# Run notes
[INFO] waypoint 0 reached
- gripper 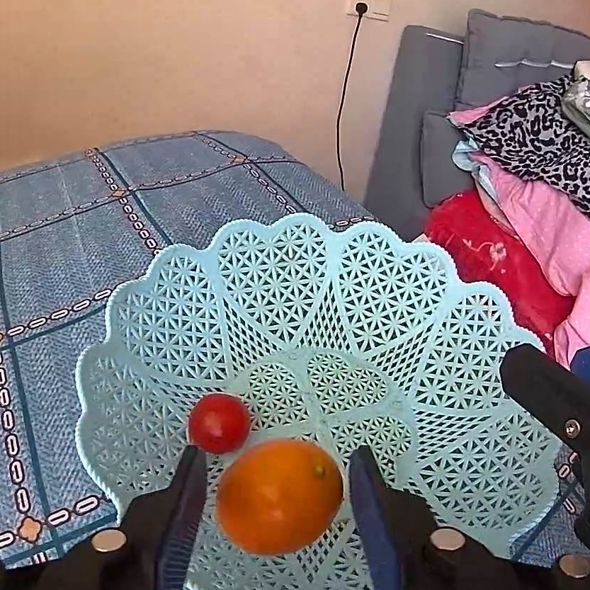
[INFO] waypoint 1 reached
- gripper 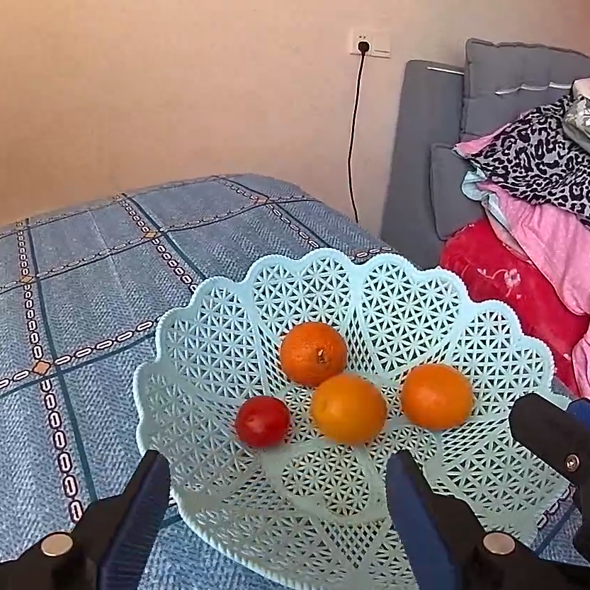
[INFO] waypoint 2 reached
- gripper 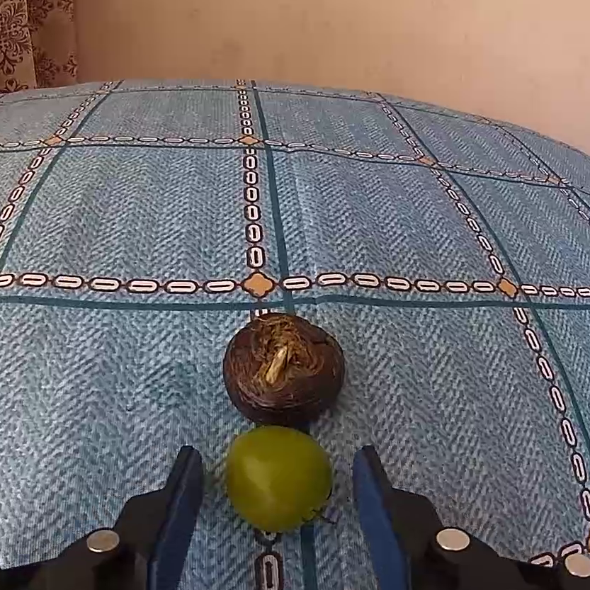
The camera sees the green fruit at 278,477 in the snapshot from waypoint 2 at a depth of 10.8 cm.
